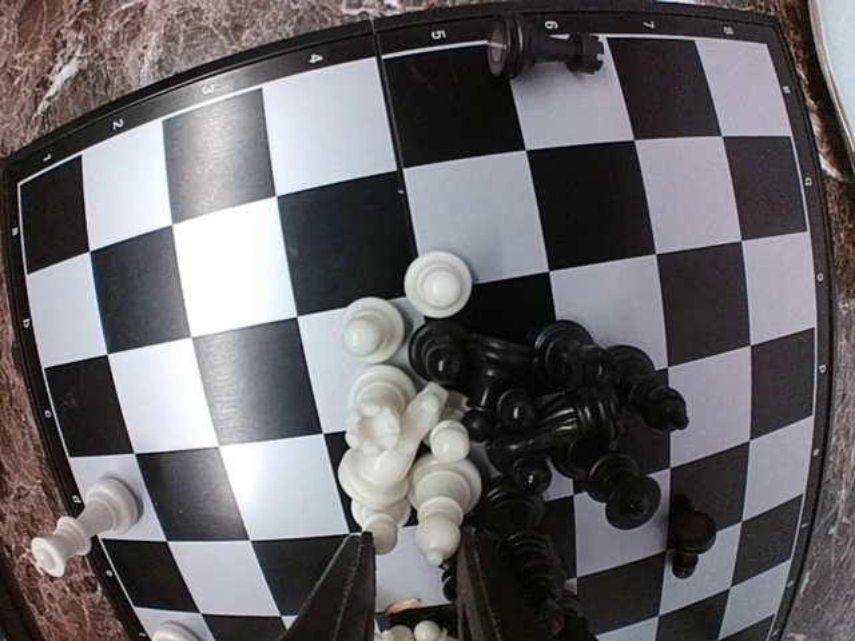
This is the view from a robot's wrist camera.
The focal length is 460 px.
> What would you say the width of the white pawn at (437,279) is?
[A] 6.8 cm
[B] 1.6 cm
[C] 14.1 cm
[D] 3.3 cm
[B] 1.6 cm
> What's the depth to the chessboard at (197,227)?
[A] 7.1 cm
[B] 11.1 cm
[B] 11.1 cm
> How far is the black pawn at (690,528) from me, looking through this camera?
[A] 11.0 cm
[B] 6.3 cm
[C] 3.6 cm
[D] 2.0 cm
[A] 11.0 cm
